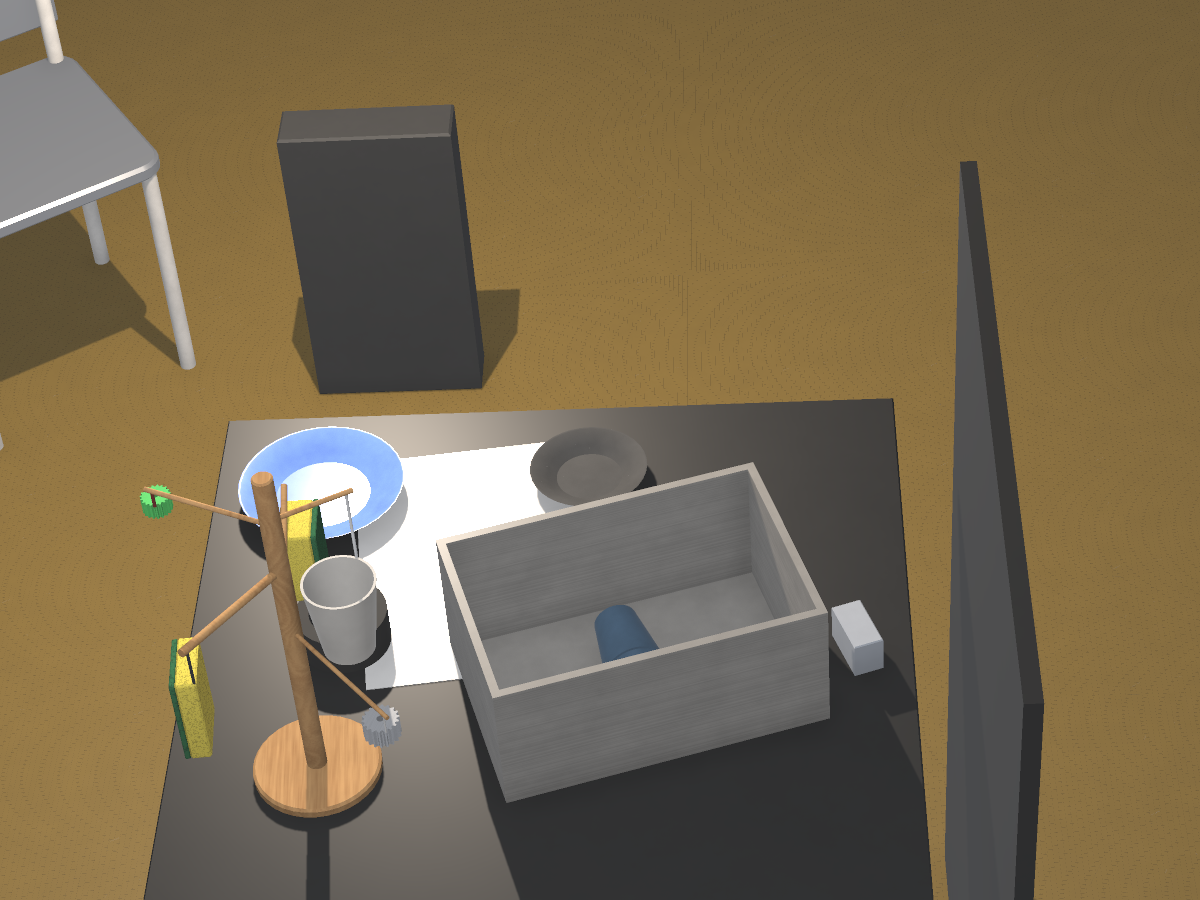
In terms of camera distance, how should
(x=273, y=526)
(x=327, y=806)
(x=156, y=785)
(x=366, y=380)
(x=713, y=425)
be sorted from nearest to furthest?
1. (x=273, y=526)
2. (x=327, y=806)
3. (x=713, y=425)
4. (x=156, y=785)
5. (x=366, y=380)

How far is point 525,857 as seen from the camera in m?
3.148

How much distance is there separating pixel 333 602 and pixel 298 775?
0.244 metres

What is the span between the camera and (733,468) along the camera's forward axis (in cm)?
333.9

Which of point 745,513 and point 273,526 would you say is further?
point 745,513

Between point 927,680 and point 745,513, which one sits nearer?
point 745,513

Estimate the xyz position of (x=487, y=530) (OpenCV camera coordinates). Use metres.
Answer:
(-0.128, 0.092, 3.289)

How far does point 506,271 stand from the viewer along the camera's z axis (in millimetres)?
5391

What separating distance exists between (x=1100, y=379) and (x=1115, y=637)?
629mm

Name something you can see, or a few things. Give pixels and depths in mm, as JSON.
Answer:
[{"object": "plate", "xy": [588, 465], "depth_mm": 3606}, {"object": "gear", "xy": [160, 503], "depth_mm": 3040}]

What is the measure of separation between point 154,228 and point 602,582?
1.893m

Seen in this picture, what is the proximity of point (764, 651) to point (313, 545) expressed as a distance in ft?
1.661

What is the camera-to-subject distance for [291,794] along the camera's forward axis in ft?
10.565

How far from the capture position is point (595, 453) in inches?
142.57

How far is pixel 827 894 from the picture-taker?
3.083 meters

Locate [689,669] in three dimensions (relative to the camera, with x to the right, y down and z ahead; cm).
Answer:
(9.8, 24.0, 315.2)

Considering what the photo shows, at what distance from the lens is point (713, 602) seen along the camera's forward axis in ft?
11.202

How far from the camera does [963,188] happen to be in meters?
3.395
